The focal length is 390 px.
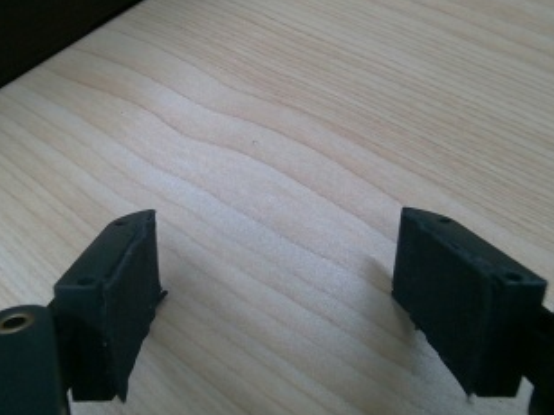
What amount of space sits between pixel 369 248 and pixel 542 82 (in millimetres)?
103

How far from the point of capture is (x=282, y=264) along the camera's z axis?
11.0cm

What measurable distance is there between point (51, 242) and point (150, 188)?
3.3 cm

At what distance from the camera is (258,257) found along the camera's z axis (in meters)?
0.111

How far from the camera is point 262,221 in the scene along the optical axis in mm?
117

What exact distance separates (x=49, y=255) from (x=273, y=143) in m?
0.077

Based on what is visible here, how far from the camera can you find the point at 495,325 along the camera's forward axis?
0.219ft

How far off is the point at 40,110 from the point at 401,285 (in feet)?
0.430

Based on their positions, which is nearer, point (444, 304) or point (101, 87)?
point (444, 304)

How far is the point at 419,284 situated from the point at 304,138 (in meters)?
0.067

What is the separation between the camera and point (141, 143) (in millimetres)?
128

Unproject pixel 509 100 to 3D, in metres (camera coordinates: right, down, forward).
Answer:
(0.084, -0.039, 0.150)

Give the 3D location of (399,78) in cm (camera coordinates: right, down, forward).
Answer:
(4.6, -4.9, 15.3)

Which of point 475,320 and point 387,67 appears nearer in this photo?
point 475,320

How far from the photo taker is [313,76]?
5.91 inches

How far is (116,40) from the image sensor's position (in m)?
0.154

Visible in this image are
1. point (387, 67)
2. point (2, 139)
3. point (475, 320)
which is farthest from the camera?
point (387, 67)

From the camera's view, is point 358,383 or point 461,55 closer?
point 358,383

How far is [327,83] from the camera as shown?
0.148 meters

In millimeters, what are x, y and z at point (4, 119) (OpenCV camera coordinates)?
(-96, -31, 129)

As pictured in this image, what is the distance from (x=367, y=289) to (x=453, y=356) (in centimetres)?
3.5

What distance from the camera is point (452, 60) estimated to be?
160mm

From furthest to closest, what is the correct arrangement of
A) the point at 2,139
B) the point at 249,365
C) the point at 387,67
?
the point at 387,67 → the point at 2,139 → the point at 249,365
